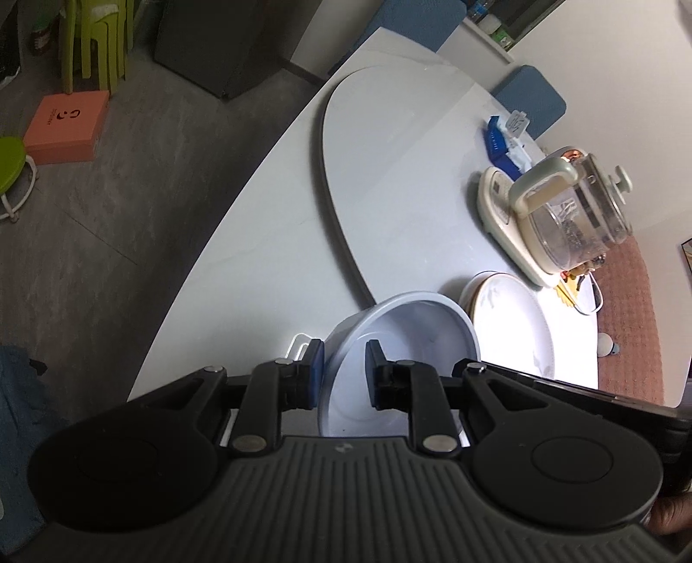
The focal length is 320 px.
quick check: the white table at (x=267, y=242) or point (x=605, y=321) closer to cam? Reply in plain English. Between the white table at (x=267, y=242) and point (x=605, y=321), the lens is nearest to the white table at (x=267, y=242).
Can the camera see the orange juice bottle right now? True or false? False
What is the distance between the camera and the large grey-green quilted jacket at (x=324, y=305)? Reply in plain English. I don't see the large grey-green quilted jacket anywhere in the frame.
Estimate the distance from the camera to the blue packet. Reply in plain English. Judging by eye, the blue packet is 64 cm from the camera.
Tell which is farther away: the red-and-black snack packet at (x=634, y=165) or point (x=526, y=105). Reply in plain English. I'd need a view that shows the red-and-black snack packet, and this one doesn't.
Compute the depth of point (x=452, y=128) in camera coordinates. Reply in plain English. Point (x=452, y=128) lies at roughly 61 cm from the camera.
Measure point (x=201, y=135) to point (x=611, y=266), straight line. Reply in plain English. Measured in 3D, the distance from point (x=201, y=135) to point (x=611, y=266) is 238 cm.
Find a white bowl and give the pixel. (x=414, y=334)
